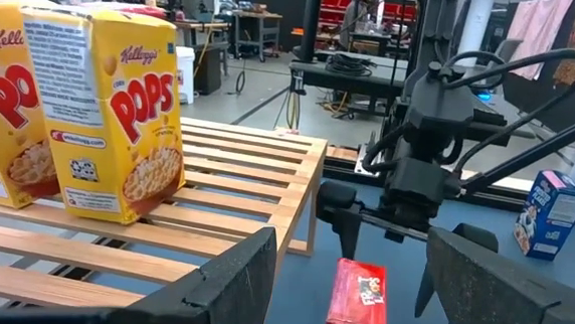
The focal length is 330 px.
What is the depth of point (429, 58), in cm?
40.8
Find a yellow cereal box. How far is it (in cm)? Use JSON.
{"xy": [103, 50], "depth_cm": 17.1}
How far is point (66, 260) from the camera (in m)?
0.18
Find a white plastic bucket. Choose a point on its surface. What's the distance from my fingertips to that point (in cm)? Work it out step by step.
Where the fingertips would meet: at (353, 240), depth ≈ 11.0 cm
White plastic bucket: at (185, 51), depth ≈ 348.8 cm
Ahead = object depth - fingertip depth = 348.8 - 11.0 = 337.8 cm
Right of the fingertips ≈ -150.0 cm
Down from the fingertips ≈ -144.3 cm
Straight-line distance = √(ahead² + right² + down²) = √(337.8² + (-150.0)² + (-144.3)²) = 396.8 cm
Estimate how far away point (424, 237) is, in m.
0.34
